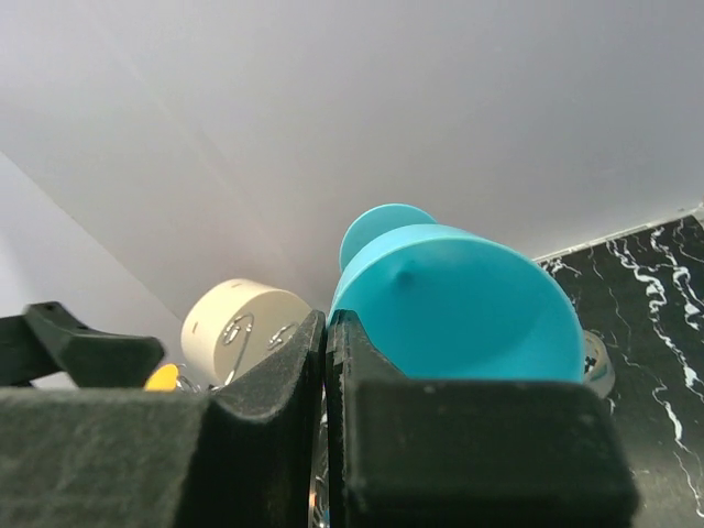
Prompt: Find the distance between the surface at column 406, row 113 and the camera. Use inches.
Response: approx. 28.6 inches

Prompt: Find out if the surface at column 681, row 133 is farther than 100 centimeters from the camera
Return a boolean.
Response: false

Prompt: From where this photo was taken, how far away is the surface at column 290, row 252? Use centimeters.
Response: approx. 95.5 centimeters

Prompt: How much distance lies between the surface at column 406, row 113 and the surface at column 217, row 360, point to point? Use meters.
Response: approx. 0.530 meters

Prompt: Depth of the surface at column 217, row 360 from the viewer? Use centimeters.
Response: approx. 74.7 centimeters

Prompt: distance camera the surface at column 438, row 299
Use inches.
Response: approx. 7.7 inches

